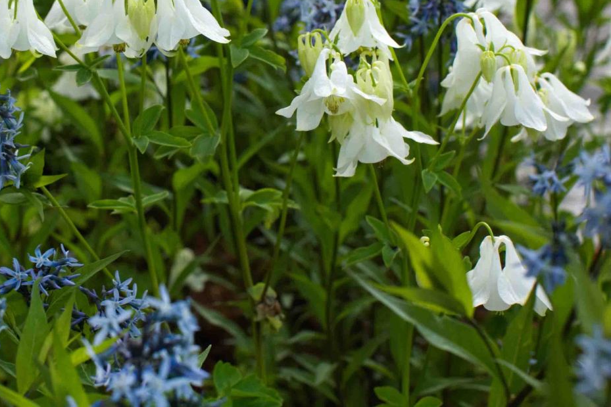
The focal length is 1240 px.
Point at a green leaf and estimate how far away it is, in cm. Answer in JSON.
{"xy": [31, 342], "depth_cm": 65.5}
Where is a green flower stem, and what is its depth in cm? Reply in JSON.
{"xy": [135, 179], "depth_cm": 77.8}
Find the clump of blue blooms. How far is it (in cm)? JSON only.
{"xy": [41, 272], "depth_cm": 70.7}
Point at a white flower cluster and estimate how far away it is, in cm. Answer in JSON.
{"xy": [352, 91], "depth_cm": 67.5}
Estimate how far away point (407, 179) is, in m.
0.879
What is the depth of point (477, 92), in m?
0.758
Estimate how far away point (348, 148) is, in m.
0.696
